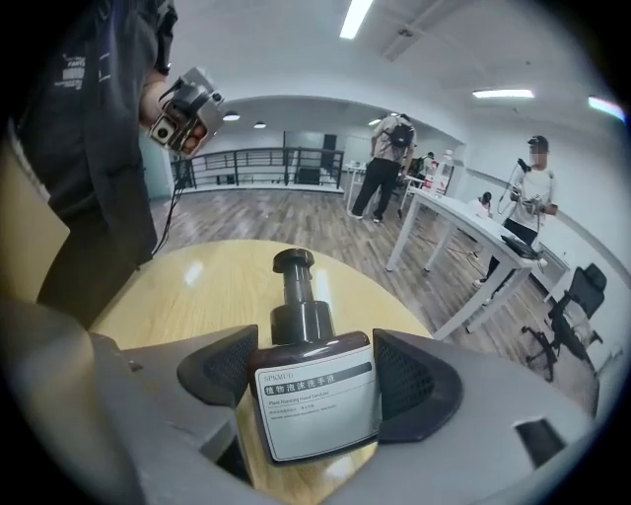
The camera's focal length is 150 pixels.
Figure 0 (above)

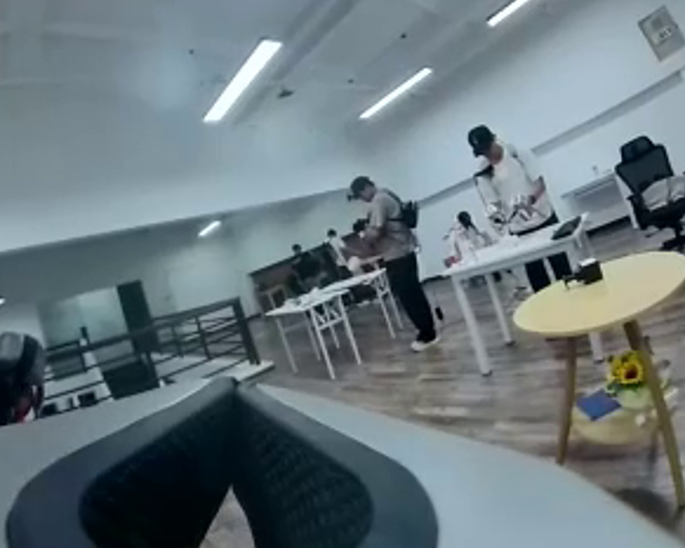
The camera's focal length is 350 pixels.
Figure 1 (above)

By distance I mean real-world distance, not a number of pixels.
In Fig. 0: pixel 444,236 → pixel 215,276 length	1.79 meters
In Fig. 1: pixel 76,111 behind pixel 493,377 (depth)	0.60 meters
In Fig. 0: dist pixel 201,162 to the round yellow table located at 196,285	5.49 meters
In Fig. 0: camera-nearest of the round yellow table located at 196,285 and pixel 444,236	the round yellow table located at 196,285
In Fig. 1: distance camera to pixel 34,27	1.90 meters
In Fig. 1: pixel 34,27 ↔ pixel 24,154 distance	1.60 meters
